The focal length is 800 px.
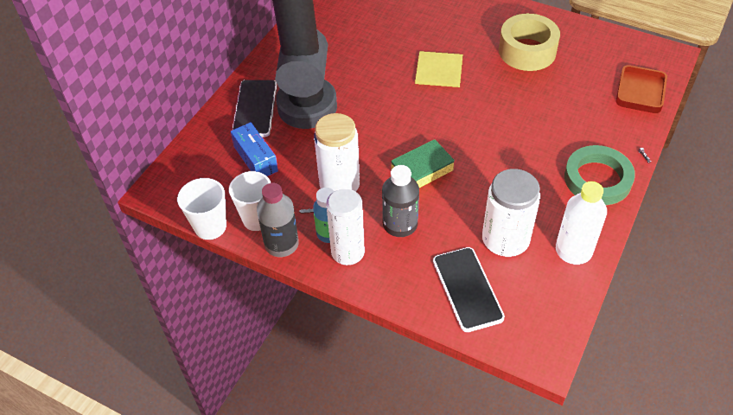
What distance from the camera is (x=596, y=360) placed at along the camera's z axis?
84.96 inches

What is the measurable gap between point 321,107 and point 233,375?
0.95 meters

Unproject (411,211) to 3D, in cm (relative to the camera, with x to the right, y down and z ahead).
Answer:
(7.0, 0.6, 125.3)

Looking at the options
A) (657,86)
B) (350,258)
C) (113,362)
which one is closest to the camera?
(350,258)

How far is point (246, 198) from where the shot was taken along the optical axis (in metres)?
1.31

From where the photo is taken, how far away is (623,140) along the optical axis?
1.42 metres

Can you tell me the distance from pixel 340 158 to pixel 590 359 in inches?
47.50

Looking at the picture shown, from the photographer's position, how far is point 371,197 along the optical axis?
135.3 cm

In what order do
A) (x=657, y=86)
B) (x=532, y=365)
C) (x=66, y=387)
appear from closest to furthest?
(x=66, y=387), (x=532, y=365), (x=657, y=86)

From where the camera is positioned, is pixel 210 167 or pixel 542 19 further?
pixel 542 19

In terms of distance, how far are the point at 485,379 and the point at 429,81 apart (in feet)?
3.13

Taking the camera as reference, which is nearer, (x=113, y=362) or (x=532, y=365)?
(x=532, y=365)

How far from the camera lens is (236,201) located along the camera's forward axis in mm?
1249

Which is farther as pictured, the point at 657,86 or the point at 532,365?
the point at 657,86

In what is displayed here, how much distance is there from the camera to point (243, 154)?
1389 mm

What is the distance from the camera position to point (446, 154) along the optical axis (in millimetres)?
1371

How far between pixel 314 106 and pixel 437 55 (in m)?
0.28

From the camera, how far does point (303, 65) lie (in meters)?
1.34

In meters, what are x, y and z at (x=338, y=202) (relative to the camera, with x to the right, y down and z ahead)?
(-0.041, -0.007, 1.176)

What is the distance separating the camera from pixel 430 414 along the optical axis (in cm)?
207.4

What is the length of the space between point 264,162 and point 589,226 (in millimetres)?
544

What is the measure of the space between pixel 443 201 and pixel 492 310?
225 millimetres

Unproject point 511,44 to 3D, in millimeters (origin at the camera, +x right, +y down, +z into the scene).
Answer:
(274, -308, 1510)
